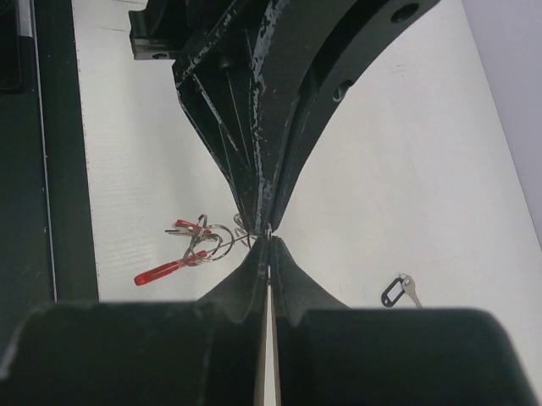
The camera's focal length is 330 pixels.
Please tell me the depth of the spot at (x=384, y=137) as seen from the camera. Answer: About 0.498 metres
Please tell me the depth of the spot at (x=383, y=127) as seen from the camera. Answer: About 0.501 metres
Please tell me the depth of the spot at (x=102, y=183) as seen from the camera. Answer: About 0.338 metres
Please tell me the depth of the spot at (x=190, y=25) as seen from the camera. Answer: About 0.119 metres
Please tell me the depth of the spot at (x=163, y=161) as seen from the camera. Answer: About 0.366 metres
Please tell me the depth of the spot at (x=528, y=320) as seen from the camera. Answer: About 0.527 metres
